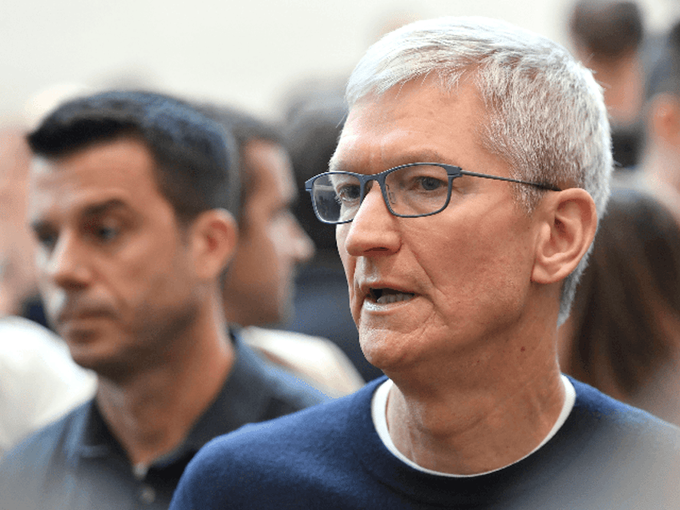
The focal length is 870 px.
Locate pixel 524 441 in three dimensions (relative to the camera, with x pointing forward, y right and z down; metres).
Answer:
(1.65, 0.35, 0.35)

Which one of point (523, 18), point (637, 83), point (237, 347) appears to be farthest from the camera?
point (523, 18)

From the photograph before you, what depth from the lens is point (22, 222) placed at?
13.9 feet

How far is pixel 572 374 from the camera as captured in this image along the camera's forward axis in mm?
2318

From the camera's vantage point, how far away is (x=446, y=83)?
5.24ft

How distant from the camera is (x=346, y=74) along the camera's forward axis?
6.63m

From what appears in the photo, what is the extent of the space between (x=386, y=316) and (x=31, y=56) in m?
7.08

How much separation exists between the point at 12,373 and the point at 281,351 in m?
0.95

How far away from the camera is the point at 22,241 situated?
4.29 m

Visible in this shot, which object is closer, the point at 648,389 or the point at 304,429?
the point at 304,429

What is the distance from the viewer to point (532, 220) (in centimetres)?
163

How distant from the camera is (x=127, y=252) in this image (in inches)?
96.1

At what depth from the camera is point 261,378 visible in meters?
2.53

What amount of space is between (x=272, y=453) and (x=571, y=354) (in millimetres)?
939

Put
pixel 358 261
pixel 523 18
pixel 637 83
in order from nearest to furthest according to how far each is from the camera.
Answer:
1. pixel 358 261
2. pixel 637 83
3. pixel 523 18

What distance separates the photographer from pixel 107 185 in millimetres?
2461

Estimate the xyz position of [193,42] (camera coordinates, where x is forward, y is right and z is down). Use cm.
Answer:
(825, -138, -200)

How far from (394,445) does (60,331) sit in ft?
3.87

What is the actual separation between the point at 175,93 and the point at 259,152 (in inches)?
25.0

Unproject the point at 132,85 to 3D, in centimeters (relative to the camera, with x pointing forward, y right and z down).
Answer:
(654, -155, -127)

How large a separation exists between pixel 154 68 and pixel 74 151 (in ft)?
19.4

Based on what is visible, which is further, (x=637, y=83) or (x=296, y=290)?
(x=637, y=83)
